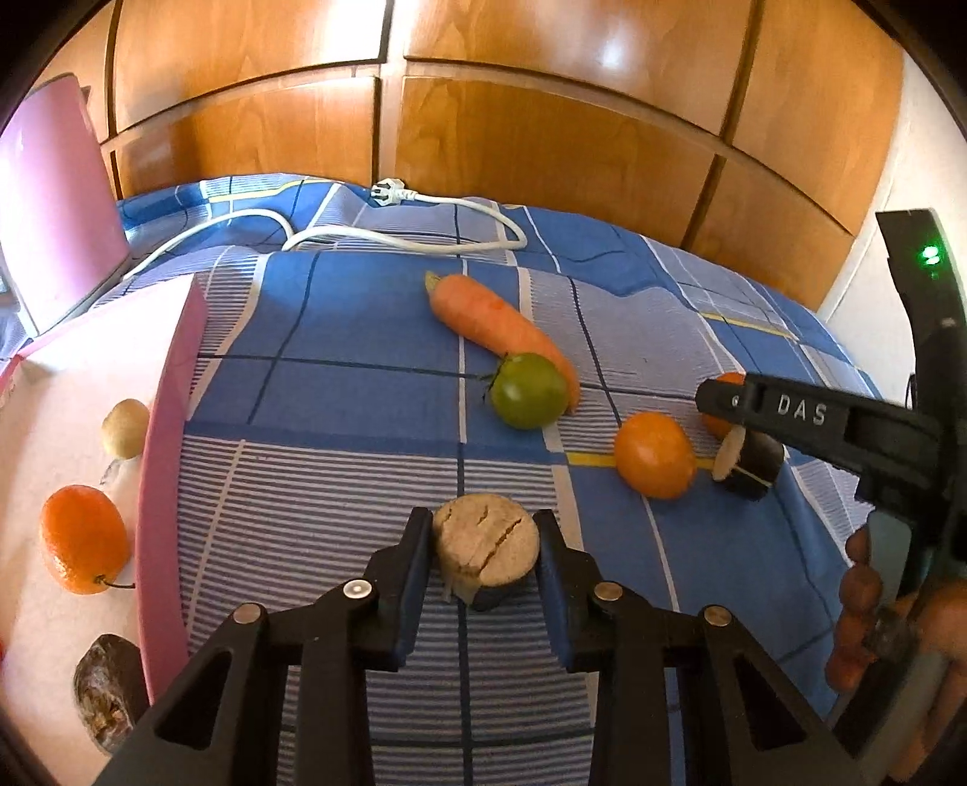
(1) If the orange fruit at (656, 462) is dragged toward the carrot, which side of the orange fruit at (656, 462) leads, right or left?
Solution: left
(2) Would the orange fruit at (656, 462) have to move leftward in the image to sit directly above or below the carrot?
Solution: yes
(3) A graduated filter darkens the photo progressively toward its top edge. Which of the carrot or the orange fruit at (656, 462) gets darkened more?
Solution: the carrot
